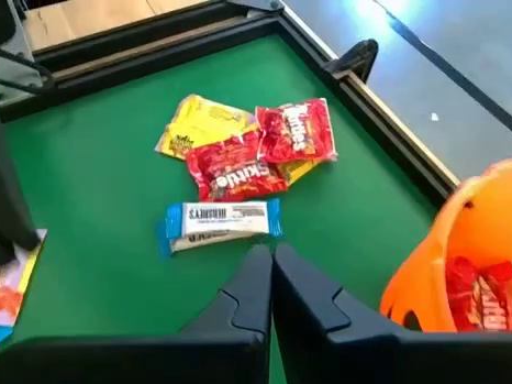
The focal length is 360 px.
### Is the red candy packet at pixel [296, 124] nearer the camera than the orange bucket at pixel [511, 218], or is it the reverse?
The orange bucket is in front.

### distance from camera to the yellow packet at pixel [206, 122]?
That's 36 centimetres.

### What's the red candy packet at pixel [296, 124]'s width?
I'd estimate 6 centimetres.

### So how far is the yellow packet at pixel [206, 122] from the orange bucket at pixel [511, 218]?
27 centimetres

